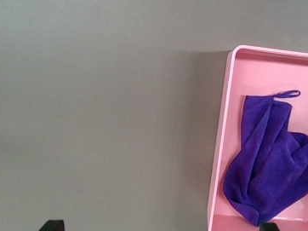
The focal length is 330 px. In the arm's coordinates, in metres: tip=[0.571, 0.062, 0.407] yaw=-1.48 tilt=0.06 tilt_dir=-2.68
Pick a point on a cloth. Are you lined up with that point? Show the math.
Cloth: pixel (271, 170)
Spot straight below the gripper: (173, 103)
Offset right in the picture ≈ 0.168 m
Offset up in the picture ≈ -0.117 m
Picture right, in the arm's axes = (cos(yaw), sin(yaw)) = (cos(-1.48), sin(-1.48)) = (0.091, -0.996)
Picture up, in the arm's axes = (-sin(yaw), cos(yaw)) = (0.996, 0.091)
Move = offset right × picture right + offset up × picture up = 0.168 × (0.091, -0.996) + (-0.117) × (0.996, 0.091) = (-0.101, -0.178) m
New position = tip + move = (0.571, 0.062) + (-0.101, -0.178) = (0.470, -0.116) m
Distance to move = √((-0.101)² + (-0.178)²) = 0.205 m
Lined up (within 0.02 m)? 0.205 ≥ 0.02, so no
